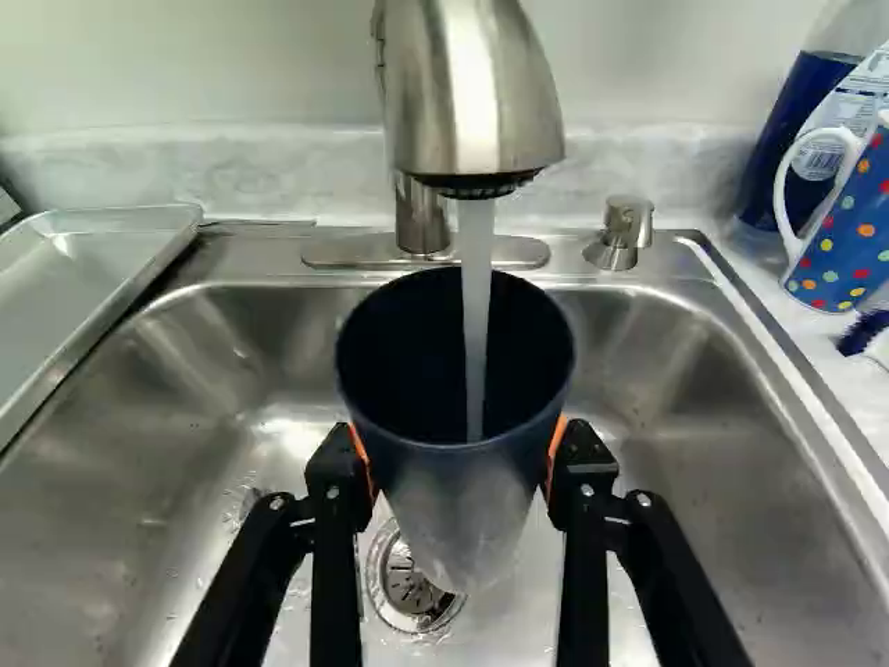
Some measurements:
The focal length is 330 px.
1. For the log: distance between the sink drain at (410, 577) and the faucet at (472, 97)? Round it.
41 centimeters.
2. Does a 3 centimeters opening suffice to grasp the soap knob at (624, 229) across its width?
No.
